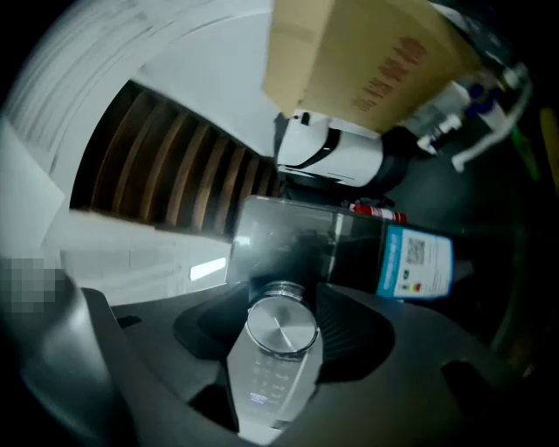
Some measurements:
Is the spot at (x=294, y=271) less than 8 centimetres away from where the picture was taken? Reply YES or NO.
NO
depth from camera for the spot at (x=246, y=172)
Report lengths in cm. Write numbers in words.
one hundred seventy-eight centimetres
Looking at this photo, what's the depth of the spot at (x=215, y=147) (cm)? Write numbers in words.
one hundred thirty-seven centimetres
Report the depth value at the spot at (x=218, y=110). Report lengths in cm. Write numbers in words.
one hundred nine centimetres
the depth at the spot at (x=244, y=210) (cm)? Write numbers in words.
twelve centimetres
